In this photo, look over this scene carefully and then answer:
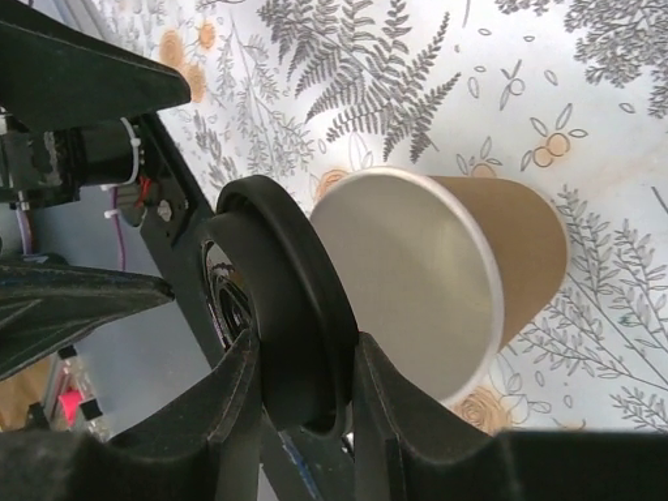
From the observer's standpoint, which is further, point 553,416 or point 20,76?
point 553,416

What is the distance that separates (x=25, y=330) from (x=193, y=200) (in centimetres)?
28.5

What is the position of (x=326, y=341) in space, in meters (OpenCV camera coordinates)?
(-0.002, 0.023, 0.130)

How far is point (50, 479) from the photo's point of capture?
31 millimetres

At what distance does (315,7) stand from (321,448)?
302 mm

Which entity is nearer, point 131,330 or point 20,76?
point 20,76

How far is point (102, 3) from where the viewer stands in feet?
1.624

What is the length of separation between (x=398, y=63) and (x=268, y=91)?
0.356 feet

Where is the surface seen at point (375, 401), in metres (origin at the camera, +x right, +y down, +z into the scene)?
(0.007, 0.027, 0.091)

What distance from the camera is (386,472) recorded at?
0.224 feet

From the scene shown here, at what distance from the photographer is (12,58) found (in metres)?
0.178

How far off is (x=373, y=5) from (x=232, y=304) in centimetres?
19.1

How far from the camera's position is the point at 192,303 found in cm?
47.9

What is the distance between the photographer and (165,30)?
1.387ft

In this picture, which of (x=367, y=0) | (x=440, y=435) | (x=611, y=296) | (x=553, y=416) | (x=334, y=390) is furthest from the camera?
(x=367, y=0)

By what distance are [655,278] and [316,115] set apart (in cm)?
20.2

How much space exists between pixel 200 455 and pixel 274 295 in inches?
2.91

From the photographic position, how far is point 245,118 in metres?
0.368

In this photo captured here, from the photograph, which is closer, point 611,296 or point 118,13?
point 611,296

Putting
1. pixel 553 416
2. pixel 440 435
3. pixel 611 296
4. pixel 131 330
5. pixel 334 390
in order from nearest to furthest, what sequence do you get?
pixel 440 435
pixel 334 390
pixel 611 296
pixel 553 416
pixel 131 330

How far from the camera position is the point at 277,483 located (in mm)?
432

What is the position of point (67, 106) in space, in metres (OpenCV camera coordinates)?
(-0.104, -0.056, 0.198)

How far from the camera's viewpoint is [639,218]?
0.670 ft
